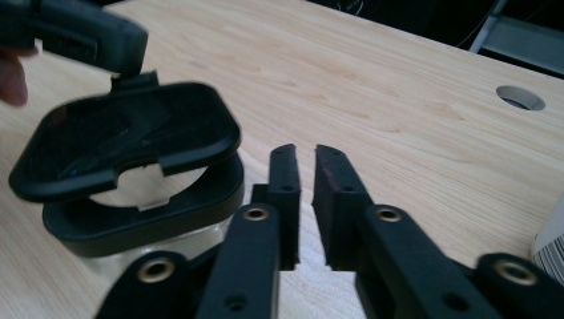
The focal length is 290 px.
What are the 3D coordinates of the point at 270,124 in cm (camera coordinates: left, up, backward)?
(1.0, 3.2, -26.8)

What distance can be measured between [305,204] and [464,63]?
0.320 metres

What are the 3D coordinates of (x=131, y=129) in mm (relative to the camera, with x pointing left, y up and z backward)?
(61, 12, -116)

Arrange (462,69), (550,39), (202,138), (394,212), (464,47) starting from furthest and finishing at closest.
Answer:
(464,47)
(550,39)
(462,69)
(202,138)
(394,212)

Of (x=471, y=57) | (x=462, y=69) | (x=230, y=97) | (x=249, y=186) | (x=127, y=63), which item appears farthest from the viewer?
(x=471, y=57)

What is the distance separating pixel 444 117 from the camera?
290 millimetres

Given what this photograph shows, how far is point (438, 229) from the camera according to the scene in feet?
0.654

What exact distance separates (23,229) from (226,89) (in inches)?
7.83

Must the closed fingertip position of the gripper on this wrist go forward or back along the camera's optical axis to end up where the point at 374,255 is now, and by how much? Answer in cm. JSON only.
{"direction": "back", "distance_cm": 4.9}

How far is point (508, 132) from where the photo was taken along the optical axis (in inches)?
11.02

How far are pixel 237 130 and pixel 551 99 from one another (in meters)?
0.389

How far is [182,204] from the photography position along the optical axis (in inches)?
4.17

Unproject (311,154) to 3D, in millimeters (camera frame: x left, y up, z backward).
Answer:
(-25, 4, -243)

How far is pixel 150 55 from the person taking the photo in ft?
1.132

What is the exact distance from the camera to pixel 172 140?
11.1 centimetres

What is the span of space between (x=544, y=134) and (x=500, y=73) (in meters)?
0.119

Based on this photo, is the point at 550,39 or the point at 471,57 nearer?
the point at 471,57

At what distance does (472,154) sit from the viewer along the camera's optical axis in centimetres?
25.4

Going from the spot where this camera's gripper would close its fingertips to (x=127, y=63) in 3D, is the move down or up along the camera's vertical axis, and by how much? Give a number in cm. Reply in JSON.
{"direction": "up", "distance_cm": 5.3}

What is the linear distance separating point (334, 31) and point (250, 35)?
124 mm

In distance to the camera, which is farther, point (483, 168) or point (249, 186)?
point (483, 168)

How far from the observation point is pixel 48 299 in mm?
156

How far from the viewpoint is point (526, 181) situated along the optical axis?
0.236 metres

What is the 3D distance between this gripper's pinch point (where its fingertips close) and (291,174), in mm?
27

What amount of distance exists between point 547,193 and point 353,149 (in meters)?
0.155

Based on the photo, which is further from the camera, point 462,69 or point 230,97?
point 462,69

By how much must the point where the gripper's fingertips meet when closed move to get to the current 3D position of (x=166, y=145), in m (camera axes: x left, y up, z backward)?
(0.052, 0.012, 0.004)
